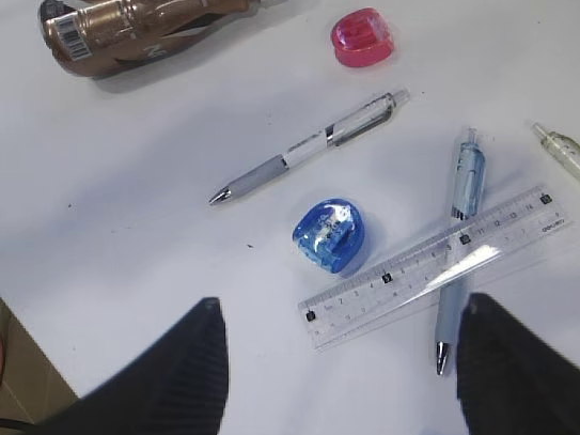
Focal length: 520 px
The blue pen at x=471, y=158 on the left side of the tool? no
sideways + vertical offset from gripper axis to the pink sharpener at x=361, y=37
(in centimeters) 2.1 centimeters right; 2.5 centimeters up
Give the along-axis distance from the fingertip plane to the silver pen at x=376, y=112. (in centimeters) ~23.7 centimeters
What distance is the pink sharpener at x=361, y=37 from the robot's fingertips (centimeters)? ~27.7 centimeters
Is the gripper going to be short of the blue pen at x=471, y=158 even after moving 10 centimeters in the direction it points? yes
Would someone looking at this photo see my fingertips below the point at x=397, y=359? no
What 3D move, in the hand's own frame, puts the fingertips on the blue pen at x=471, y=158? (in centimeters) 8.5 centimeters right; 3.7 centimeters down; 20.0 centimeters forward
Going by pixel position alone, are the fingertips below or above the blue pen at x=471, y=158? below
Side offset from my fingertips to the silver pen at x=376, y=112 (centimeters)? 3.0 centimeters right
